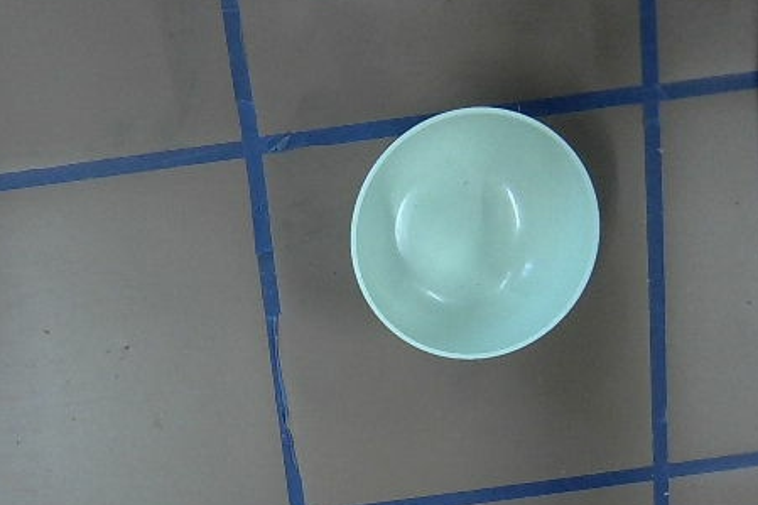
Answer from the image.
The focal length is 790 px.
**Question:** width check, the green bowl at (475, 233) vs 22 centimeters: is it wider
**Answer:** No

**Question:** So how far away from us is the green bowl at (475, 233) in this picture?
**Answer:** 47.9 centimeters

